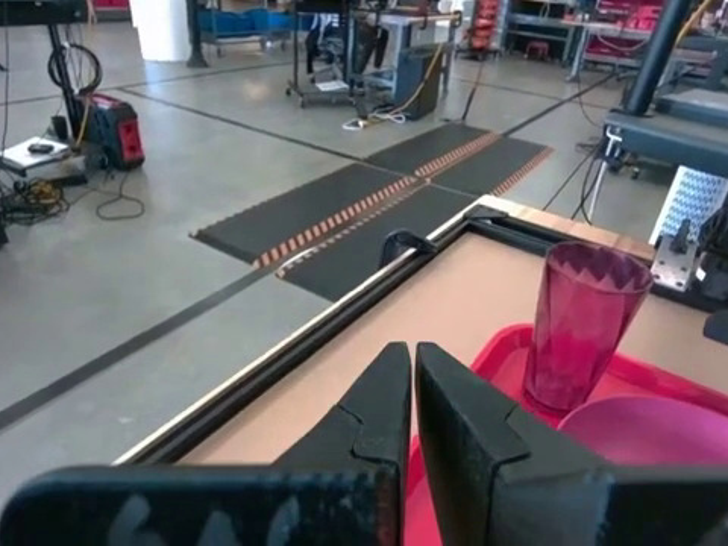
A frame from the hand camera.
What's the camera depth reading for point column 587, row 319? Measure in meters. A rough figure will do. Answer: 0.4
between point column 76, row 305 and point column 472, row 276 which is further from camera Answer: point column 76, row 305
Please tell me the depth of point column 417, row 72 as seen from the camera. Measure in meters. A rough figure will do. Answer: 4.6
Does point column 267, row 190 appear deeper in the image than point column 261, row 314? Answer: yes
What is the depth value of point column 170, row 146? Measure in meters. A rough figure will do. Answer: 3.7
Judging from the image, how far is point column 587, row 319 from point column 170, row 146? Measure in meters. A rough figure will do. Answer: 3.8
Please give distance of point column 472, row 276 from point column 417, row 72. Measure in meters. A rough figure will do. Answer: 4.4
